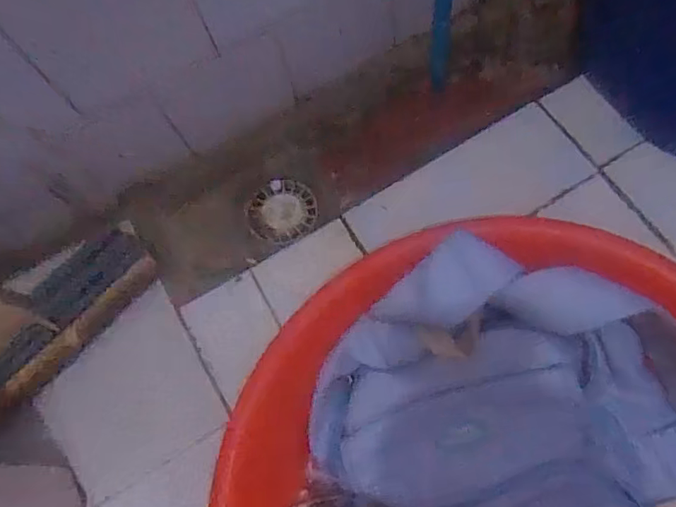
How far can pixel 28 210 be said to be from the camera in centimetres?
65.7

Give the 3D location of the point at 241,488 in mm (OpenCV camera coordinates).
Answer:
(-76, 189, 431)

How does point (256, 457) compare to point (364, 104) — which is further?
point (364, 104)

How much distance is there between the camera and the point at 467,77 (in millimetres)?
732

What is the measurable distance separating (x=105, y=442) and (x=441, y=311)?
0.43m

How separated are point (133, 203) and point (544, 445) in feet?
1.81

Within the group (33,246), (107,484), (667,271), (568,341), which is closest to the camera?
(667,271)

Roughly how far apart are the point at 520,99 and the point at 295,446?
545 mm

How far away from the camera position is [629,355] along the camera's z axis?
48.2cm

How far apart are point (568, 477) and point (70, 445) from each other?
0.53 meters

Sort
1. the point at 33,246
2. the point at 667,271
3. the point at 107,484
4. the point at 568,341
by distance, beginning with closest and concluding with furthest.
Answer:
the point at 667,271
the point at 568,341
the point at 107,484
the point at 33,246

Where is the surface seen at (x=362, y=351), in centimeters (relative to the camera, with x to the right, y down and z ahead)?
(2.3, 8.8, 47.6)

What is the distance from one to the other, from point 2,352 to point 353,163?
462mm

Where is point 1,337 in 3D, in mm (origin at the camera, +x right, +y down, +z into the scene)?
(-349, 88, 595)

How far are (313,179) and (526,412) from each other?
1.363 feet

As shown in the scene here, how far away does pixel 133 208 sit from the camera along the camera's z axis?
2.281 ft

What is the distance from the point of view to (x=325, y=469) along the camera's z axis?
0.51 metres

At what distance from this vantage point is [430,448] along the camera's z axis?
0.51 metres

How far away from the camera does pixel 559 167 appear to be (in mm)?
656

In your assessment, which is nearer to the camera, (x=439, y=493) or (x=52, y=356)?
(x=439, y=493)

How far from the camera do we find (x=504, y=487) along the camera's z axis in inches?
19.19

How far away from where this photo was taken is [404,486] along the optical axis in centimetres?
50.1

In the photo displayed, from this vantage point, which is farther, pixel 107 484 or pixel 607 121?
pixel 607 121
